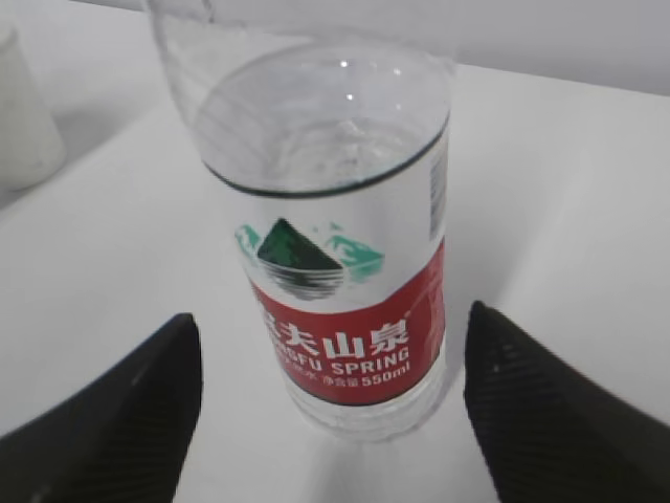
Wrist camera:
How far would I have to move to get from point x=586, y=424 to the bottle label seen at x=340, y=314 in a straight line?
Straight line: 7.4 cm.
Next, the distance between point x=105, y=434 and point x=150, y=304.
19.3 cm or so.
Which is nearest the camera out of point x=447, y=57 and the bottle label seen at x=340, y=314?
The closer one is the bottle label seen at x=340, y=314.
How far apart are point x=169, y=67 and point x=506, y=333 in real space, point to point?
Estimated: 40.7 cm.
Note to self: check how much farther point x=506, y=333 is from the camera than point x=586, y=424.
2.9 cm, approximately.
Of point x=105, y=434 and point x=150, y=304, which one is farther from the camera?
Point x=150, y=304, I'd say.
